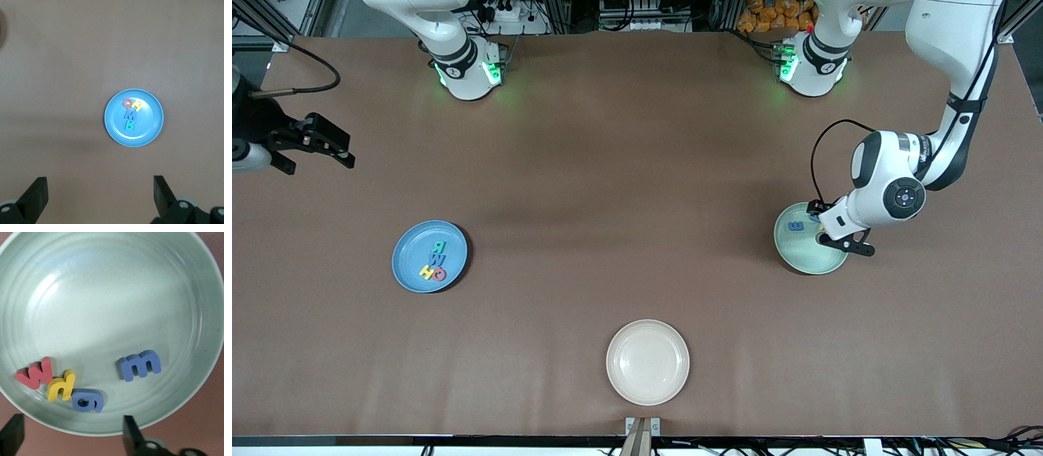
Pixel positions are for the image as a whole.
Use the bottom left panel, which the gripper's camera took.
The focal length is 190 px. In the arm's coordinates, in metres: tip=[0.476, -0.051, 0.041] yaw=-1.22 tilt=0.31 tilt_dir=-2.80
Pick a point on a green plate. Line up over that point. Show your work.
Green plate: at (24, 292)
Spot straight below the gripper: (76, 400)
Error right in the image ≈ -0.040 m
Error up in the image ≈ 0.106 m
Image right, in the arm's axes = (cos(yaw), sin(yaw)) = (cos(-1.22), sin(-1.22)) = (0.344, -0.939)
Image up, in the arm's axes = (-sin(yaw), cos(yaw)) = (0.939, 0.344)
Move = error right · image right + error up · image up = -0.040 · (0.344, -0.939) + 0.106 · (0.939, 0.344) = (0.086, 0.074) m
Goal = tip + move = (0.476, -0.051) + (0.086, 0.074) = (0.562, 0.023) m
Length of the move = √(0.086² + 0.074²) = 0.113 m
Lined up already (within 0.02 m)? 0.113 ≥ 0.02, so no
